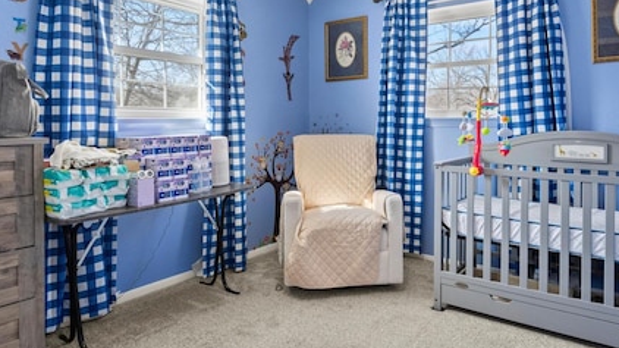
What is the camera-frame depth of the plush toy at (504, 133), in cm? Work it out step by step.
Edge pixels: (505, 115), (505, 156)
Actual size across the view ≈ 25.8 cm
Apparent size = 156 − 115 = 41 px
Focal length ≈ 460 px
Depth = focal length × actual size / apparent size = 460 × 25.8 / 41 = 289.5 cm
